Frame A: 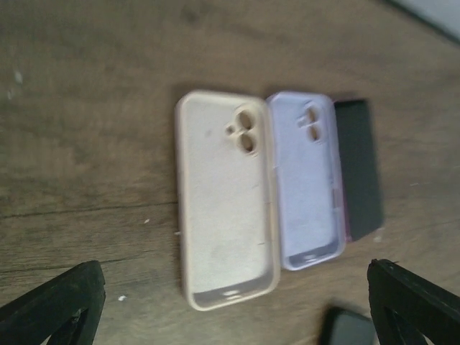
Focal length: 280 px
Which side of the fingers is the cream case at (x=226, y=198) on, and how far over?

0.5 cm to the left

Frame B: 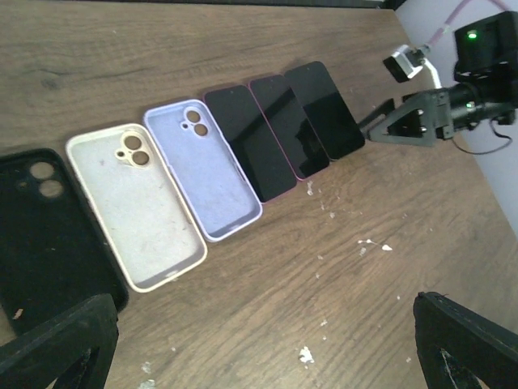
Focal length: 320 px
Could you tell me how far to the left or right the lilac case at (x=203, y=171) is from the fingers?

6.4 cm to the left

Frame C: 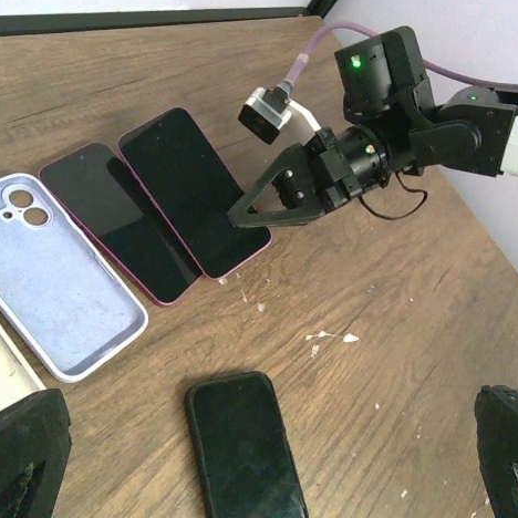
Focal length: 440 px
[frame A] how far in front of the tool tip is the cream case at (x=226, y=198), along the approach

11.3 cm

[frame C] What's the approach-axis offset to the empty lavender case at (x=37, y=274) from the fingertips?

19.7 cm

